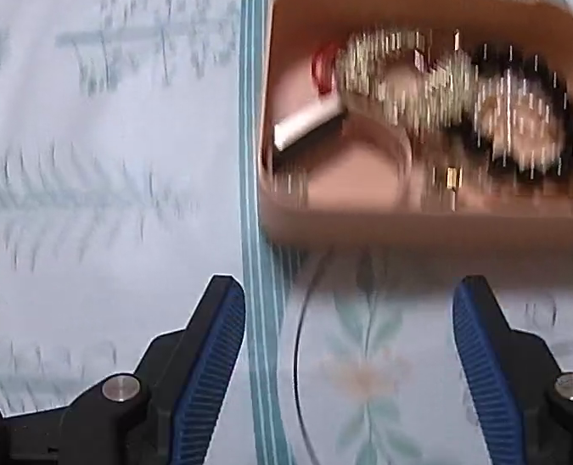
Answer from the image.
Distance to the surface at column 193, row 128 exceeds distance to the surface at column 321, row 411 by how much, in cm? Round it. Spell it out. Four centimetres
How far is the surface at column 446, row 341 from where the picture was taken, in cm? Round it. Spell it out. Twenty-two centimetres
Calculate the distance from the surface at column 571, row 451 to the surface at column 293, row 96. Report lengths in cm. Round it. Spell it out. Twenty-two centimetres
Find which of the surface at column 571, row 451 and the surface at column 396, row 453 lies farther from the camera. The surface at column 396, row 453
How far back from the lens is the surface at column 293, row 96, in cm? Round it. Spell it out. Twenty-six centimetres
